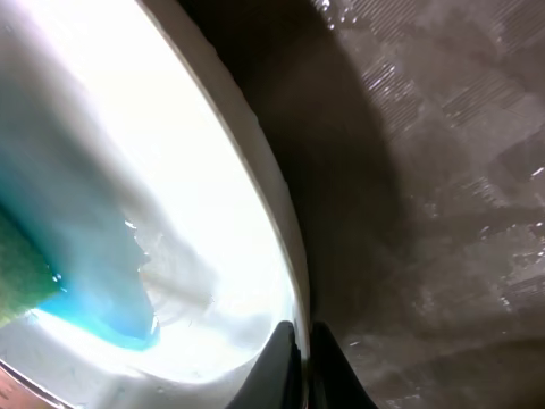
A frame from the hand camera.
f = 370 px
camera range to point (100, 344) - 15 centimetres
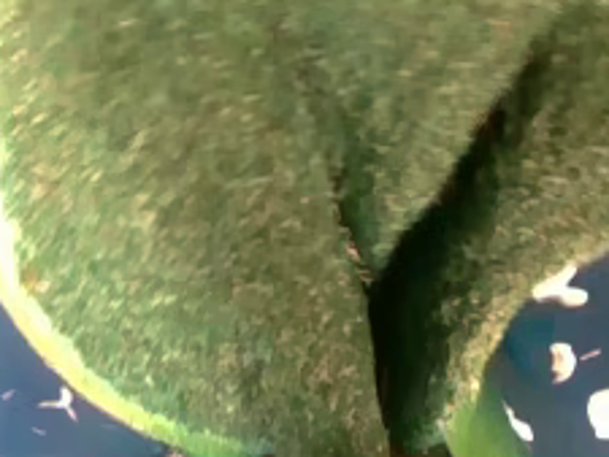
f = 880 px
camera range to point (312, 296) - 9 centimetres
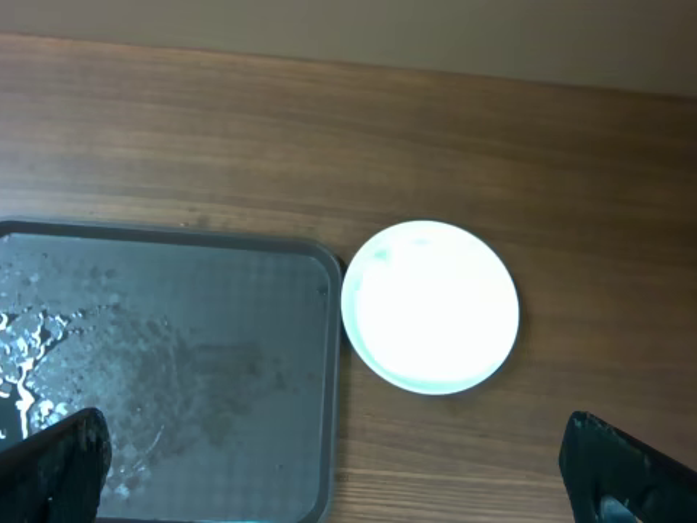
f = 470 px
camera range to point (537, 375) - 50 centimetres
